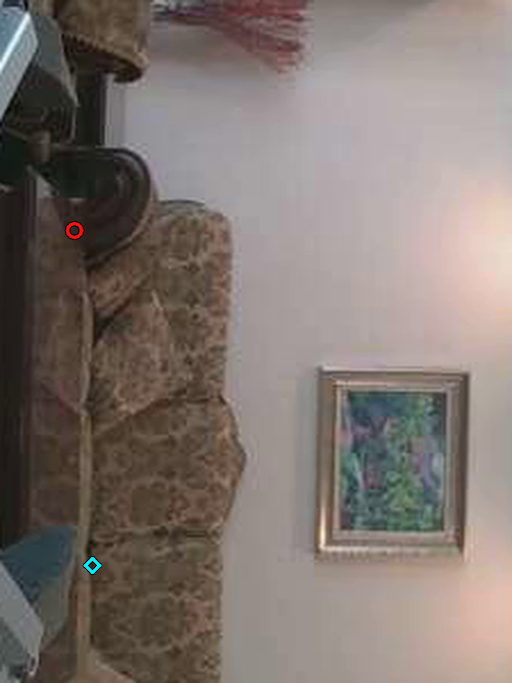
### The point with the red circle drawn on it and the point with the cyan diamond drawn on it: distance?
1.52 meters

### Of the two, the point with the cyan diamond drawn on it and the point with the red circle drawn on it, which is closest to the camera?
The point with the red circle drawn on it

